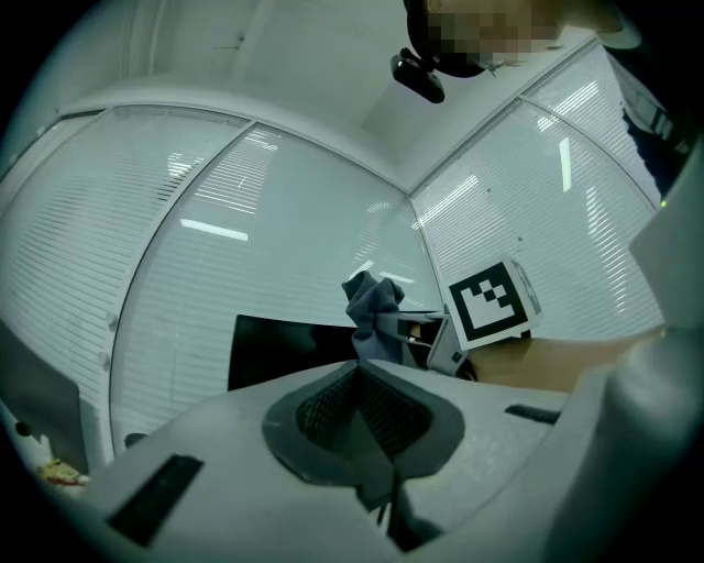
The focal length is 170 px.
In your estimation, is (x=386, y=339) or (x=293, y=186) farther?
(x=293, y=186)

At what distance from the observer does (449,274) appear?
92.5cm

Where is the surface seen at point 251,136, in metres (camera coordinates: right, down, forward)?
(-0.563, -0.784, 0.662)

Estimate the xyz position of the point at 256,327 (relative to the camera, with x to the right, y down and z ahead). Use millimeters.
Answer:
(-146, 74, 225)

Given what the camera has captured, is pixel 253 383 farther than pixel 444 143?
No

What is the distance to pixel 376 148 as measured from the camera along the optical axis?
1.455 meters

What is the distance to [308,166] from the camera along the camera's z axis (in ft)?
2.598

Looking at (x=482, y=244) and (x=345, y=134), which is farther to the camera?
(x=345, y=134)

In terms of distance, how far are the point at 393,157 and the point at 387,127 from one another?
2.078 ft

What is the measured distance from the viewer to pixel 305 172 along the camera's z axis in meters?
0.757

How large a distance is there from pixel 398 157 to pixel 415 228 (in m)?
1.033

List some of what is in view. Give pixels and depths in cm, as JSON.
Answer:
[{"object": "monitor", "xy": [279, 345], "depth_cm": 23.3}, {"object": "cloth", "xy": [372, 304], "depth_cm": 23.7}]

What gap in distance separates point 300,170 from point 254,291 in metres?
0.672

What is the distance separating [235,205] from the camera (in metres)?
0.487

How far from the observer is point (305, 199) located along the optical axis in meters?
0.675

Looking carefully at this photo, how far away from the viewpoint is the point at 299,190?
681 millimetres

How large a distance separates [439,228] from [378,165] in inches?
29.47

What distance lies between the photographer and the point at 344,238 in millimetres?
705
